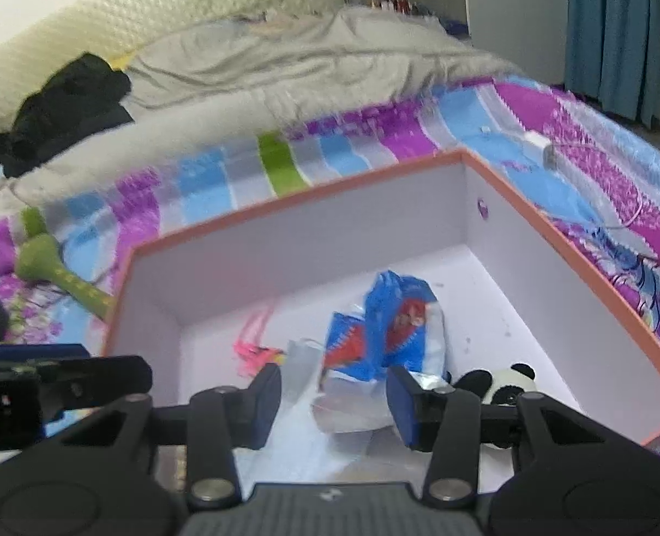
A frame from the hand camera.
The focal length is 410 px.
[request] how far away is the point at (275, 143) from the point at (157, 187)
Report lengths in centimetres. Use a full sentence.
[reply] The 3D distance between the point at (157, 187) and the point at (275, 143) comes to 20.7cm.
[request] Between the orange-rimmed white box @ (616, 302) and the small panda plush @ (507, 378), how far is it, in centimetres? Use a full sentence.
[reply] A string stretched from the small panda plush @ (507, 378) to the orange-rimmed white box @ (616, 302) would measure 8.8cm.
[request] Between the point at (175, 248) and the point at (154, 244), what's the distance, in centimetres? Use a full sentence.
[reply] The 3D distance between the point at (175, 248) and the point at (154, 244) comes to 2.2cm.
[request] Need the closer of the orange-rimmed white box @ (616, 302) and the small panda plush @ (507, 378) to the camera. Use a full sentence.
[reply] Of the two, the orange-rimmed white box @ (616, 302) and the small panda plush @ (507, 378), the one nearest the camera is the orange-rimmed white box.
